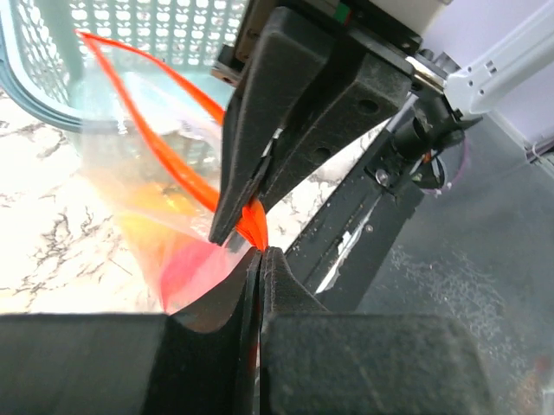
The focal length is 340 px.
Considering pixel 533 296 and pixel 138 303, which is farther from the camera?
pixel 533 296

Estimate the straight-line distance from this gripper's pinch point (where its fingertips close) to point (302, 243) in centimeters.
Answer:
33.3

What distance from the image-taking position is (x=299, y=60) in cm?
11.1

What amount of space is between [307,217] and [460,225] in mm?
297

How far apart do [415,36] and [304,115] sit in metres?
0.049

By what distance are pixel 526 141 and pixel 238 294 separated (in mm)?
880

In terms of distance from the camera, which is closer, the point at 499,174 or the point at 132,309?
the point at 132,309

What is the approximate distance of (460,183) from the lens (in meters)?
0.633

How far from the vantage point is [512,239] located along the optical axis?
2.080ft

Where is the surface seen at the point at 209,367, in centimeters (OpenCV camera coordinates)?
(-1.0, 2.3, 4.9)

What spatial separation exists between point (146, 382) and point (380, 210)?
54.4cm

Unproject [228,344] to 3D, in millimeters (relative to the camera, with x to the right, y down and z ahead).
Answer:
(-7, 18, 47)

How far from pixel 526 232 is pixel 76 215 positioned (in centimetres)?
76.4

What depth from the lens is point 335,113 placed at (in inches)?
4.99

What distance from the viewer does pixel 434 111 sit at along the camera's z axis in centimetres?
48.7

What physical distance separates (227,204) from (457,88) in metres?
0.426

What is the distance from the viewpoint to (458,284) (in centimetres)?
55.3

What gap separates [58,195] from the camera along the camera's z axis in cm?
38.6

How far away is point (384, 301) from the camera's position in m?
0.494

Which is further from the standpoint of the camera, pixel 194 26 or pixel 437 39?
pixel 437 39

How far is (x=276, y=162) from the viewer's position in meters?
0.156

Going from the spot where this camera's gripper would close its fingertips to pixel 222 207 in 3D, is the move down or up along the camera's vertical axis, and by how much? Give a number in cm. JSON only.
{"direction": "up", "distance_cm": 2.1}

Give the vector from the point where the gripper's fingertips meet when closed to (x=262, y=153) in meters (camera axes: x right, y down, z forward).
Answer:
(-0.001, -0.044, 0.001)

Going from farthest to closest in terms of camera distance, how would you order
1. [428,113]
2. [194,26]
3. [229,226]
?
[428,113] > [194,26] > [229,226]

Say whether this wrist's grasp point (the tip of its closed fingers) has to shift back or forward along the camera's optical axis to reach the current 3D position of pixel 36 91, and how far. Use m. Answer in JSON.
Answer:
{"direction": "forward", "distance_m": 0.094}

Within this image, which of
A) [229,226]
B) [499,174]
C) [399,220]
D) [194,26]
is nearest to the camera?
[229,226]

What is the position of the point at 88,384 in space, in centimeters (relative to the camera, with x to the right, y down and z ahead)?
(-1.7, 1.5, 2.9)
